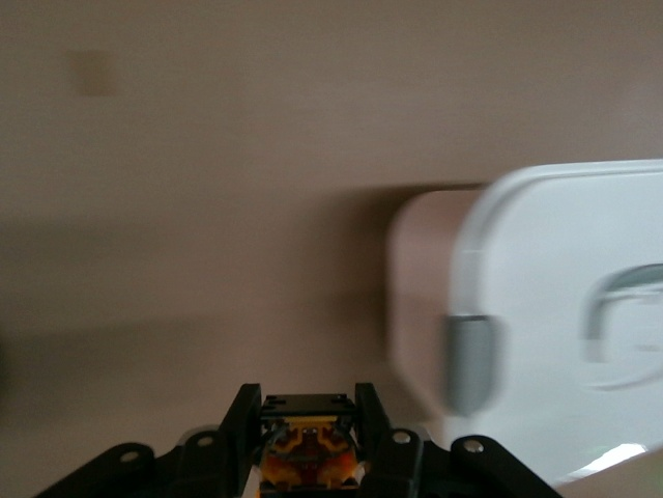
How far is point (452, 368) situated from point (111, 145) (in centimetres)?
27.6

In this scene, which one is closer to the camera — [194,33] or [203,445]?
[203,445]

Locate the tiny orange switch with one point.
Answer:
[305, 448]

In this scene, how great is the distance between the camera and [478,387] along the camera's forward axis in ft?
0.81

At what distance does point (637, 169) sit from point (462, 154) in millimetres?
151

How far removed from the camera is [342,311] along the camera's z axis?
37.2 centimetres

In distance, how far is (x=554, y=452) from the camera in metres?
0.29

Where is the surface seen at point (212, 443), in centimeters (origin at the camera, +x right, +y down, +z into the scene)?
(-3.5, 5.5, 11.5)

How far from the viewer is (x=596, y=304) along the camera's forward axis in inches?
10.76

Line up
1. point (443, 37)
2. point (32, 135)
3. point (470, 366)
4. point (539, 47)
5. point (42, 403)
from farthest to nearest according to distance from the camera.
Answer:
point (539, 47) > point (443, 37) > point (42, 403) > point (32, 135) > point (470, 366)

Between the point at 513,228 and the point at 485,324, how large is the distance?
59 millimetres

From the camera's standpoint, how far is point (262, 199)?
32.8 centimetres

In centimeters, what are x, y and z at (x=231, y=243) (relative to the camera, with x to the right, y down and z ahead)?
(-8.4, -0.8, 32.6)

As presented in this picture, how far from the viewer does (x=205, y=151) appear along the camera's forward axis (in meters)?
0.31

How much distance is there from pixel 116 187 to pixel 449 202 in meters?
0.24

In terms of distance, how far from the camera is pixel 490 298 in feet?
0.78

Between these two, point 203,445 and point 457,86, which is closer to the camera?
point 203,445

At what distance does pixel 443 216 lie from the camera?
265mm
